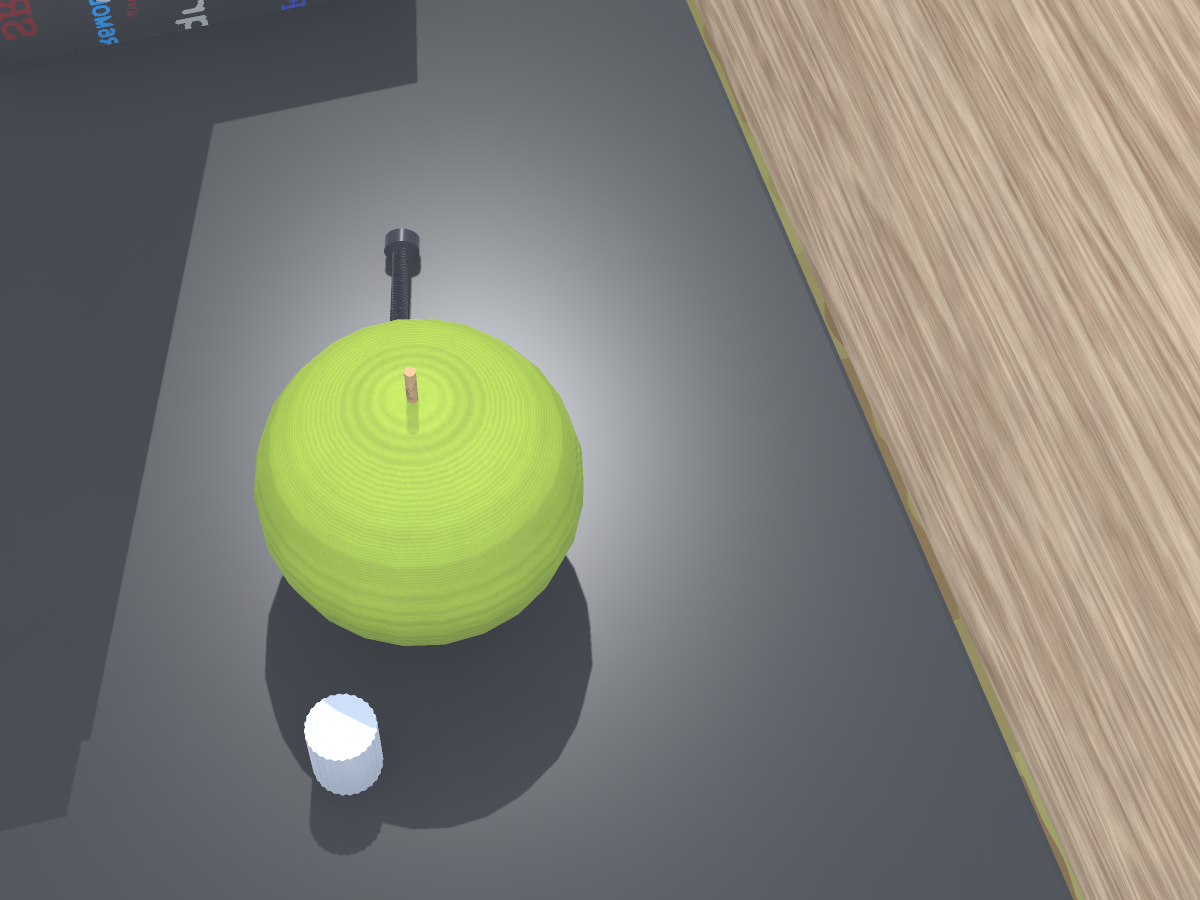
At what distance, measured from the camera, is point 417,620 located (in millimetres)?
414

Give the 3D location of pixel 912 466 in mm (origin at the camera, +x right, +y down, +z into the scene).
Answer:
(256, 14, 1557)

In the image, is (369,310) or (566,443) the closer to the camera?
(566,443)

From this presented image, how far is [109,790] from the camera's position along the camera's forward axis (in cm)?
43.1

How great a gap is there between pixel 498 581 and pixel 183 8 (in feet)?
0.75

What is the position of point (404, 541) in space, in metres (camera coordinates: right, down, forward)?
(-0.041, 0.019, 0.402)

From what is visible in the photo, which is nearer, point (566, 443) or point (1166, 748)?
point (566, 443)

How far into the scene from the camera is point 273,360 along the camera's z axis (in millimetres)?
495

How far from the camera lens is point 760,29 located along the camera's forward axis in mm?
1692

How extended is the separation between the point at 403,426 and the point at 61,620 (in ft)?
0.36

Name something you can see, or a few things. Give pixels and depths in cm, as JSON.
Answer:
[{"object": "cap", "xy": [344, 744], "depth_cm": 41.7}]

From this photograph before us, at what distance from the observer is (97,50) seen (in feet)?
1.81

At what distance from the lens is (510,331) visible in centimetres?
50.2

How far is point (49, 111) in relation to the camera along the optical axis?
53.8 cm

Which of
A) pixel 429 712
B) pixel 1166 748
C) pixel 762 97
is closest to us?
pixel 429 712

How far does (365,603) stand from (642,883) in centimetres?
8.8

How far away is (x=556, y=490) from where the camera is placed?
417 millimetres
